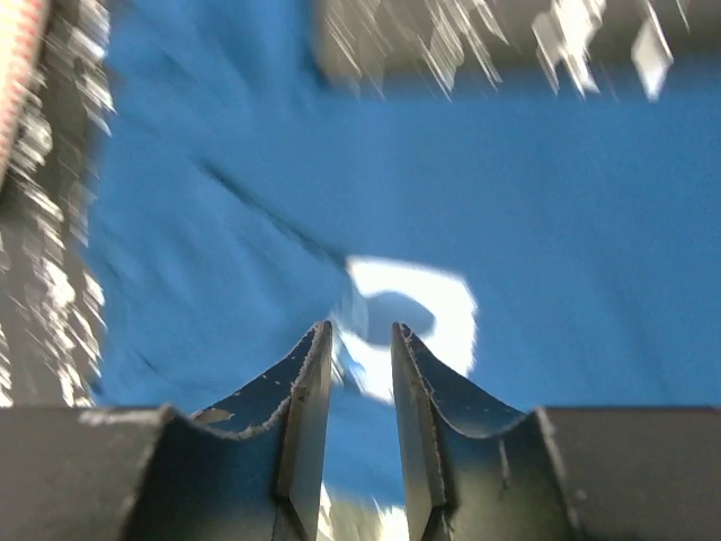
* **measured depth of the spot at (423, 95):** 28.8 cm
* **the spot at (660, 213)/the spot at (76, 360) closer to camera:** the spot at (660, 213)
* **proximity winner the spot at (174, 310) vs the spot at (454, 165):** the spot at (454, 165)
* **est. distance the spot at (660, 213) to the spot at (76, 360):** 53.5 cm
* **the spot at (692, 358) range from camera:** 26.2 cm
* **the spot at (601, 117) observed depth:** 25.6 cm
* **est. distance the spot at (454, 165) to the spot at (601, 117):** 8.8 cm
